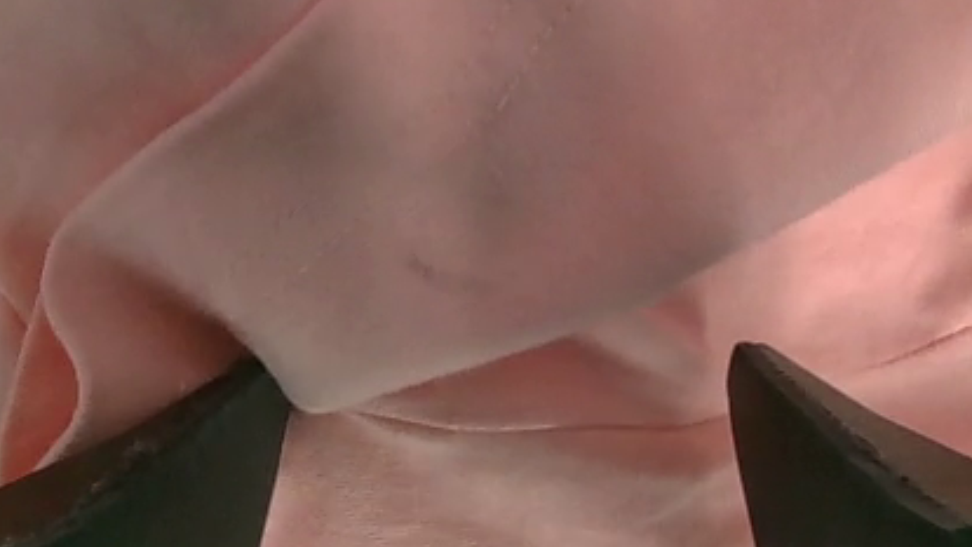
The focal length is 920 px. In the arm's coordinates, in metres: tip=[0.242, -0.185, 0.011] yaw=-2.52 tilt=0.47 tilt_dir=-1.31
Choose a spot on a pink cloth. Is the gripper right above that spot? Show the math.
Pink cloth: at (475, 57)
Where the gripper would land: (501, 372)
Error right in the image ≈ -0.004 m
Error up in the image ≈ 0.053 m
Image right, in the arm's axes = (cos(yaw), sin(yaw)) = (cos(-2.52), sin(-2.52)) = (-0.813, -0.582)
Image up, in the arm's axes = (-sin(yaw), cos(yaw)) = (0.582, -0.813)
Move = error right · image right + error up · image up = -0.004 · (-0.813, -0.582) + 0.053 · (0.582, -0.813) = (0.034, -0.041) m
New position = tip + move = (0.242, -0.185) + (0.034, -0.041) = (0.276, -0.226) m
Distance to move = √(0.034² + (-0.041)²) = 0.053 m
Lined up (within 0.02 m)? 0.053 ≥ 0.02, so no
